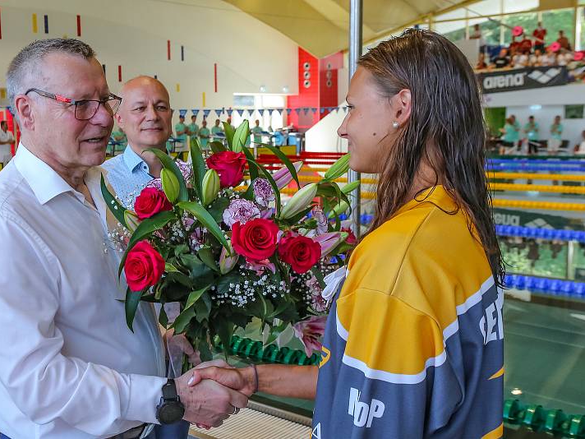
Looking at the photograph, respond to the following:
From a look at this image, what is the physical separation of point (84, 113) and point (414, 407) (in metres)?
0.99

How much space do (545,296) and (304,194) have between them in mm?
4094

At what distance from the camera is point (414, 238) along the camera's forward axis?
1.03 metres

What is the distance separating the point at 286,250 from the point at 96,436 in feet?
2.03

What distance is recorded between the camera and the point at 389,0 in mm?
11271

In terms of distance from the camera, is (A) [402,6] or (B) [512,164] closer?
(A) [402,6]

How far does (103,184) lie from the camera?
1.43m

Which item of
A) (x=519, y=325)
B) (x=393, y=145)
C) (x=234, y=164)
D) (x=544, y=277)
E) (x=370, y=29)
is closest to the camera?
(x=393, y=145)

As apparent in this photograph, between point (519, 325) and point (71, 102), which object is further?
point (519, 325)

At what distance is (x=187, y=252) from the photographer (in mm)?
1396

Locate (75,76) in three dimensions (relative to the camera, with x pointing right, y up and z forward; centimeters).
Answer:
(-50, 33, 146)

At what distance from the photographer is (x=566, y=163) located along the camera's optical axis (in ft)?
46.8

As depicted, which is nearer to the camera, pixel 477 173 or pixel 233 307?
pixel 477 173

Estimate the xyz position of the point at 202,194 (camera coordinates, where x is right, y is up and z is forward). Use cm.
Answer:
(-19, 5, 137)

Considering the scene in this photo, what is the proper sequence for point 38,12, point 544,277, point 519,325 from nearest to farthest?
point 519,325 < point 544,277 < point 38,12

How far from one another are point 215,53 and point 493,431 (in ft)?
59.4

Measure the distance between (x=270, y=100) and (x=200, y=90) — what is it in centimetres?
305

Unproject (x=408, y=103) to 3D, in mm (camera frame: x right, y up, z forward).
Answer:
(206, 205, 1134)

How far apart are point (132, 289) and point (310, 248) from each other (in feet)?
1.24

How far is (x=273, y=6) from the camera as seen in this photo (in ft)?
54.4

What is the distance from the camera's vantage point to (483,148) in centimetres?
119

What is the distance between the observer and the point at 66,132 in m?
1.49

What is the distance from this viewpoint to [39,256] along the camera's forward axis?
1.36 metres
